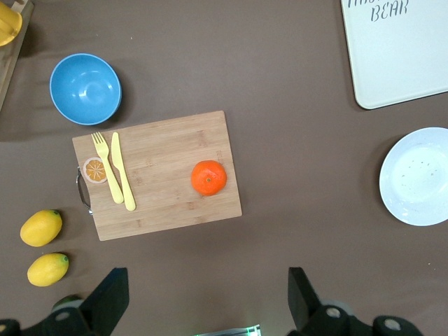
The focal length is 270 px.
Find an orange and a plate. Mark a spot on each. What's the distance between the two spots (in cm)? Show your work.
Orange: at (208, 176), depth ≈ 54.0 cm
Plate: at (414, 169), depth ≈ 62.2 cm
Gap in the image plane ≈ 47.0 cm
Depth gap = 62.2 - 54.0 = 8.2 cm
Distance = √(gap in the image plane² + depth gap²) = √(47.0² + 8.2²) = 47.7 cm
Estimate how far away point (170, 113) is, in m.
0.582
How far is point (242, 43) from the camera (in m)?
0.565
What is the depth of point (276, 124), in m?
0.595
